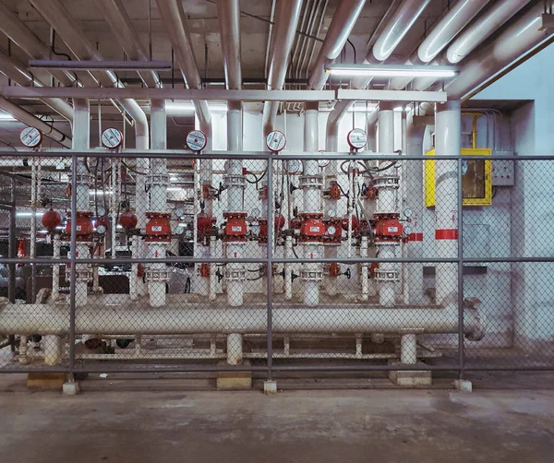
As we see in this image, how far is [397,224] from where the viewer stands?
201 inches

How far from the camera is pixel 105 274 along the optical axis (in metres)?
9.08

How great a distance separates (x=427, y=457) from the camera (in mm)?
3180

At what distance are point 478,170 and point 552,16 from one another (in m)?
2.95

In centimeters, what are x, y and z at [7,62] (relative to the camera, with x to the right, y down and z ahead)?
(-330, -208, 518)

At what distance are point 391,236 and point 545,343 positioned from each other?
3.28 metres

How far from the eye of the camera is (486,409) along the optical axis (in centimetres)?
407

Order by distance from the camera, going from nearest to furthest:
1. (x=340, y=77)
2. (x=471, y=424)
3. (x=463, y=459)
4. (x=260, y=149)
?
(x=463, y=459) < (x=471, y=424) < (x=340, y=77) < (x=260, y=149)

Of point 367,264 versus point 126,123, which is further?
point 126,123

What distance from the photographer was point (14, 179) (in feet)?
19.0

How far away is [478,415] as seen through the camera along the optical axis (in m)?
3.92

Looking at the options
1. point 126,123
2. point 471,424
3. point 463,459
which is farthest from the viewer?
point 126,123

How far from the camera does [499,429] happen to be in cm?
365

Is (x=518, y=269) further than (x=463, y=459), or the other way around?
(x=518, y=269)

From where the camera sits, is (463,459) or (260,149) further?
(260,149)

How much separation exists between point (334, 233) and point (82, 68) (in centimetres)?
335

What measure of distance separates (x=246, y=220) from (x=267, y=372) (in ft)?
6.33

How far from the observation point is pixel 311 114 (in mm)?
6445

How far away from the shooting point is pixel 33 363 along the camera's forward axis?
4934mm

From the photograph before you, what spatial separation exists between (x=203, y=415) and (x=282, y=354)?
4.52 ft

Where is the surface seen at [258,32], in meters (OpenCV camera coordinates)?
(-0.27, -2.80, 5.93)

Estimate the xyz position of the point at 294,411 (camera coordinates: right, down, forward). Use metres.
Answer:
(0.16, 1.69, 3.95)

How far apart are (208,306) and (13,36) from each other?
3.67m
